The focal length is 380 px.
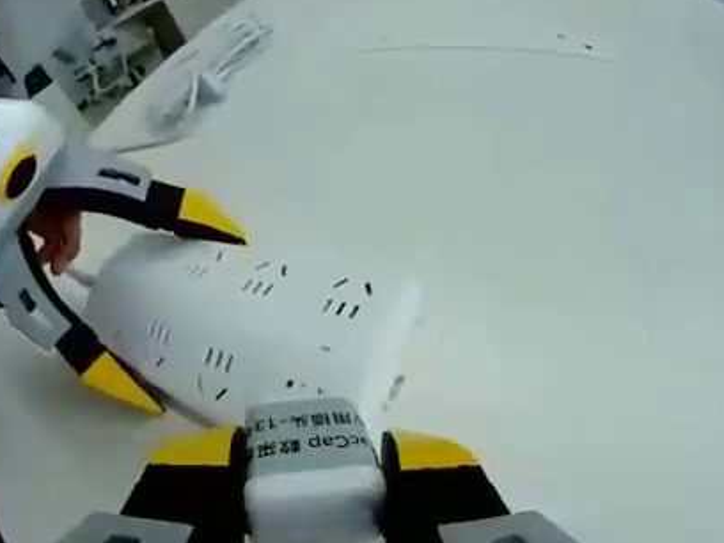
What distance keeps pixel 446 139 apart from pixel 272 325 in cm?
17.5

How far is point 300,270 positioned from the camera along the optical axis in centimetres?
18.1

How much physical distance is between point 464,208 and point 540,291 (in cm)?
6.7

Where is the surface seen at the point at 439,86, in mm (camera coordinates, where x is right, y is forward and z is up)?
(69, 286, 156)

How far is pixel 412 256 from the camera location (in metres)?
0.200

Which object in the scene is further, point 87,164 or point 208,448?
point 87,164

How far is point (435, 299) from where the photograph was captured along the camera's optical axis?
0.600ft

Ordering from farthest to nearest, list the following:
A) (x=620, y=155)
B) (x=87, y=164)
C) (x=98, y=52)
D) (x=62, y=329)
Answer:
1. (x=98, y=52)
2. (x=620, y=155)
3. (x=87, y=164)
4. (x=62, y=329)

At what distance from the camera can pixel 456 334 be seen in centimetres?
17.0

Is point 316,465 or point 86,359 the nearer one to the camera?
point 316,465

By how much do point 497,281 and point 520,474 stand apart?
0.305ft

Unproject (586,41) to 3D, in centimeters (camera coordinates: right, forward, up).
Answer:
(25.0, 29.3, 24.2)

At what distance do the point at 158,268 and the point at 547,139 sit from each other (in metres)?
0.266

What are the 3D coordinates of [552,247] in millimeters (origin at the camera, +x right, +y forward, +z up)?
(102, 182, 13)

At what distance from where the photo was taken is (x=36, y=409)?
0.198 metres

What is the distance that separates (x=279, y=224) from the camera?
0.777 feet

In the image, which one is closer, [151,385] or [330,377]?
[330,377]

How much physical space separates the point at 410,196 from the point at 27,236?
220 millimetres

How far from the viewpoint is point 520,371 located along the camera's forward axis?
15.3 cm

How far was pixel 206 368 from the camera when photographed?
0.161 metres

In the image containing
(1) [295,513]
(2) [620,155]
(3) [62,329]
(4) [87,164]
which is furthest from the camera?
(2) [620,155]

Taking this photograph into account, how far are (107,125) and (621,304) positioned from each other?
67.7 cm

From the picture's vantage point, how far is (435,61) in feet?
1.024
